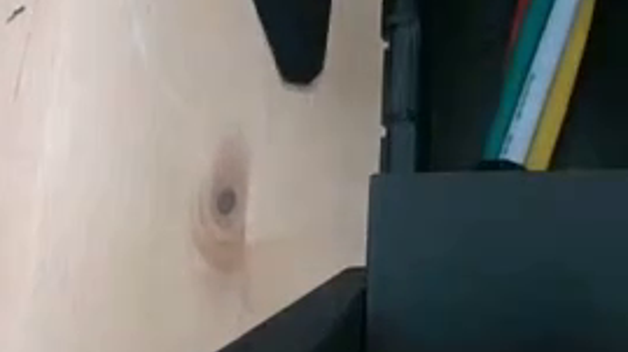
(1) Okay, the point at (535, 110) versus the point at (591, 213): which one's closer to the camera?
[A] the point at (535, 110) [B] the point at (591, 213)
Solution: B
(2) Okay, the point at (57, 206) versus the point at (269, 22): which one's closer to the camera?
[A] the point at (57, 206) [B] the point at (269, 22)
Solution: B
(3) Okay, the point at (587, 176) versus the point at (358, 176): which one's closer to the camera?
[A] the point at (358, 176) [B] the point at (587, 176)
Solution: B
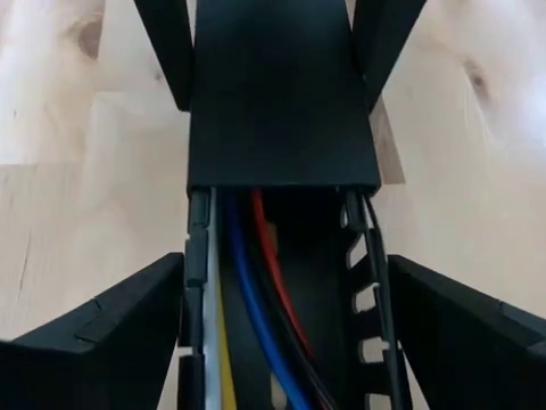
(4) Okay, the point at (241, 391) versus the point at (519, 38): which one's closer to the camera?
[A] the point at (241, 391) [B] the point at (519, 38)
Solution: A
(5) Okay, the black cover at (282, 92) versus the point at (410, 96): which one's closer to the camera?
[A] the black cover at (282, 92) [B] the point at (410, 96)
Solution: A
